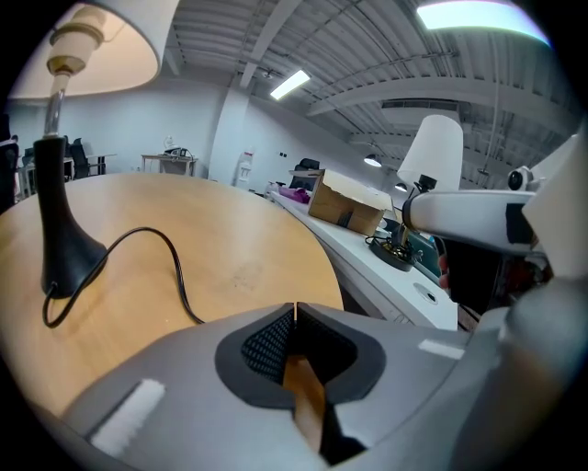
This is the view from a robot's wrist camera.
Operator: In this picture, how far from the camera is point x=257, y=178, in m? A rough figure will do. Answer in JSON.
Robot: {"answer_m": 3.7}
Operator: Distance of point x=321, y=141 from the lens, in m? A rough figure will do. Answer in JSON.
Robot: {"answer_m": 3.9}
Operator: What's the z-distance of point x=243, y=141 from the camera, in m? A rough figure will do. Answer in JSON.
Robot: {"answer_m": 3.0}
